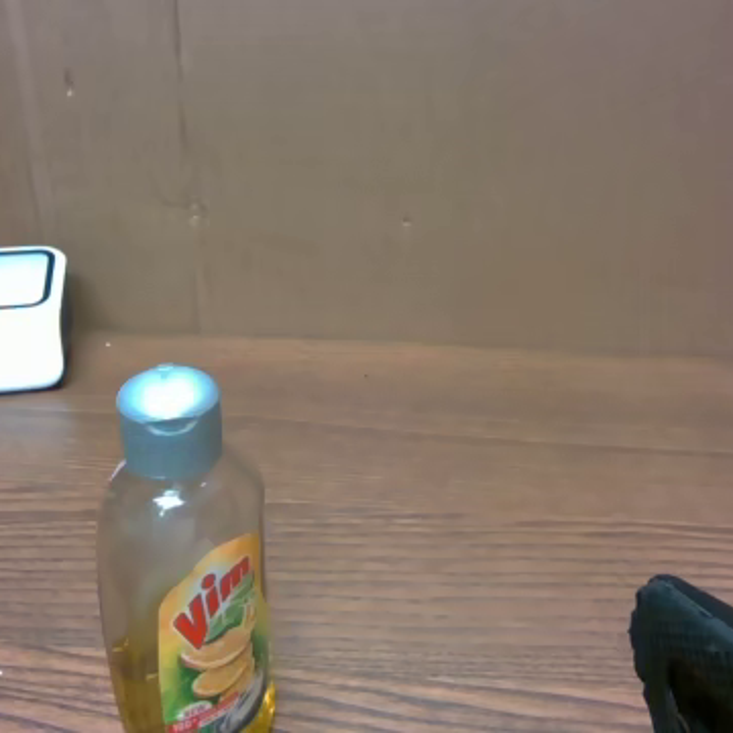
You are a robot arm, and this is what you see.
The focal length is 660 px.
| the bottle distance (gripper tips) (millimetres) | 117 |
